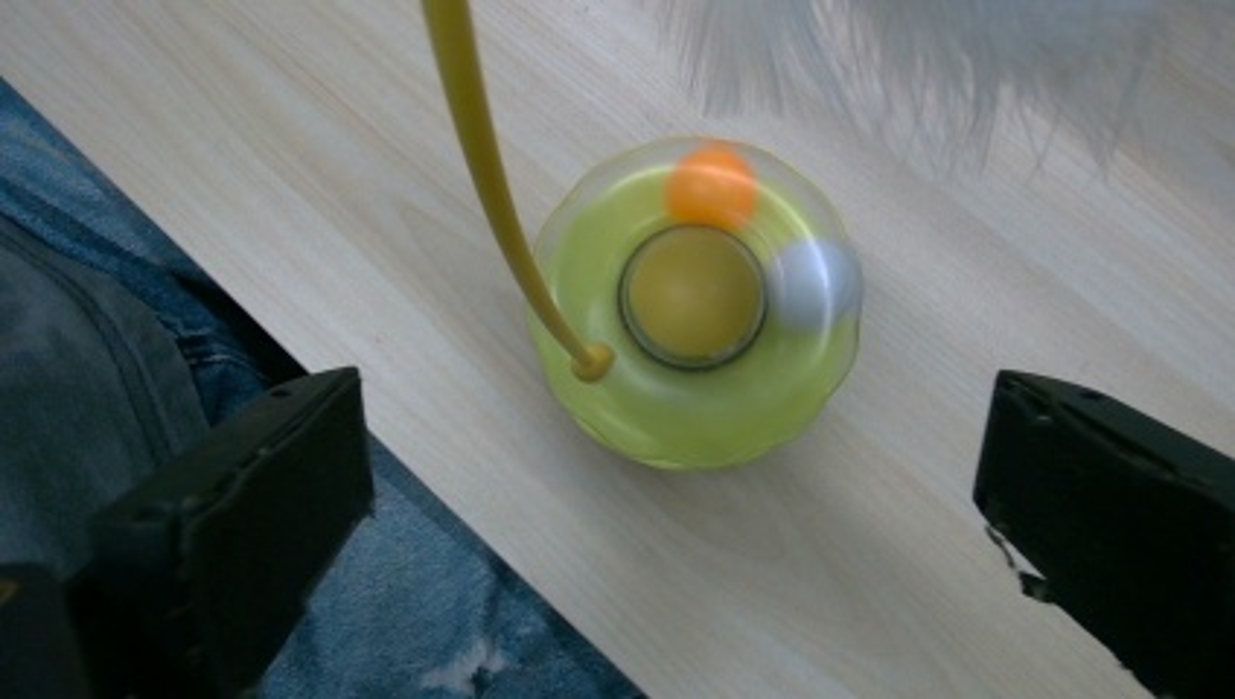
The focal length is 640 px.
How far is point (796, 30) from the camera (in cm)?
22.1
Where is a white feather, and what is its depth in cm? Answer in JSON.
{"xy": [933, 59], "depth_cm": 21.6}
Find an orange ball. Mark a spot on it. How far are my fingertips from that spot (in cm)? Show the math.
Where the fingertips would meet: pixel (666, 386), depth ≈ 11.2 cm
Orange ball: pixel (712, 184), depth ≈ 16.1 cm
Ahead = object depth - fingertip depth = 16.1 - 11.2 = 4.9 cm
Right of the fingertips ≈ 1.5 cm
Down from the fingertips ≈ -4.8 cm
Distance = √(ahead² + right² + down²) = √(4.9² + 1.5² + (-4.8)²) = 7.0 cm
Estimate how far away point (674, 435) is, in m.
0.163
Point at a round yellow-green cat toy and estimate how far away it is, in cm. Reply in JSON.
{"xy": [697, 336], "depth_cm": 15.6}
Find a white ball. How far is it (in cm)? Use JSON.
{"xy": [817, 281], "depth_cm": 15.6}
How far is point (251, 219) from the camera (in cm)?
22.8
